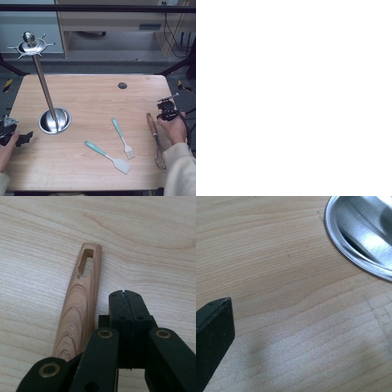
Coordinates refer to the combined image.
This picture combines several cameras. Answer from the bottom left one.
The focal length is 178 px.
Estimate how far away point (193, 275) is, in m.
0.143
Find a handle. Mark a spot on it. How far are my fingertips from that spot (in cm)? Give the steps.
Where the fingertips would meet: pixel (122, 304), depth ~ 11.2 cm
Handle: pixel (79, 308), depth ~ 11.8 cm
Ahead = object depth - fingertip depth = 11.8 - 11.2 = 0.6 cm
Right of the fingertips ~ -2.8 cm
Down from the fingertips ~ 0.3 cm
Distance = sqrt(ahead**2 + right**2 + down**2) = sqrt(0.6**2 + (-2.8)**2 + 0.3**2) = 2.9 cm
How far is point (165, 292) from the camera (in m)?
0.140
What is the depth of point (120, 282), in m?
0.140
